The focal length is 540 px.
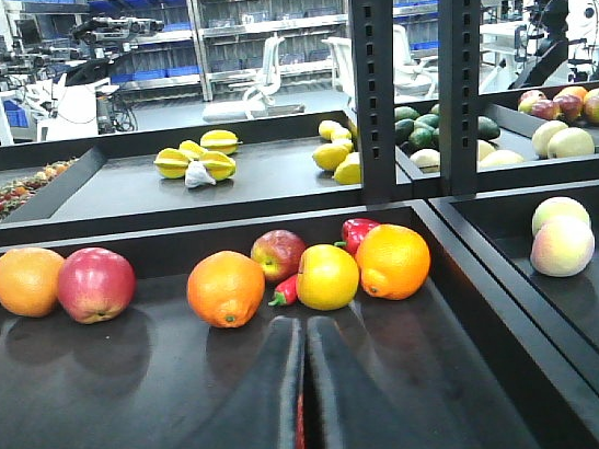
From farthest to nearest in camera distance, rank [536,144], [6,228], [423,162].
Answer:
[536,144] > [423,162] > [6,228]

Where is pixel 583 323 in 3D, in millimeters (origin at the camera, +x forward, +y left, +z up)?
(600, -316, -110)

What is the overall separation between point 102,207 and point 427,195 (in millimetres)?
686

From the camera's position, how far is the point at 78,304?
68.2 cm

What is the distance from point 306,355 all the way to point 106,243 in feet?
2.48

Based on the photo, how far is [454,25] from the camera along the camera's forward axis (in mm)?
741

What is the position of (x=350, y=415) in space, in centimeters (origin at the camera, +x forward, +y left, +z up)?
(7.8, -0.8, -2.8)

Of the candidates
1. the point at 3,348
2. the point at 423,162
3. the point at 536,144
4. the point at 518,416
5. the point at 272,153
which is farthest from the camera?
the point at 272,153

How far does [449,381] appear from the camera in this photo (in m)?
0.54

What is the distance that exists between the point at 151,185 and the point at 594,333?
3.258 feet

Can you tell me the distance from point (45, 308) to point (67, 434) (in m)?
0.25

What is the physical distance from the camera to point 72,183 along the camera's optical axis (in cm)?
131.4

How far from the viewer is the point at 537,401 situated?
0.45 meters

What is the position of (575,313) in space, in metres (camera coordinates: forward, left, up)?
(0.618, -0.316, -0.102)

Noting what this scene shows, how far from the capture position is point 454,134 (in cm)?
80.3

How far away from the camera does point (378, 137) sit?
801 mm

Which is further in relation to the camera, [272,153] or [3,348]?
[272,153]

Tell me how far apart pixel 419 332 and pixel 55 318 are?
0.49 metres

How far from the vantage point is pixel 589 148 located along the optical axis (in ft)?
3.40

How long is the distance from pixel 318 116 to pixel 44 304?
1.00 m

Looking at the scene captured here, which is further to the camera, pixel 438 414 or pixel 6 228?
pixel 6 228

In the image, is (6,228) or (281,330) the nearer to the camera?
(281,330)

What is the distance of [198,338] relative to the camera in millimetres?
659
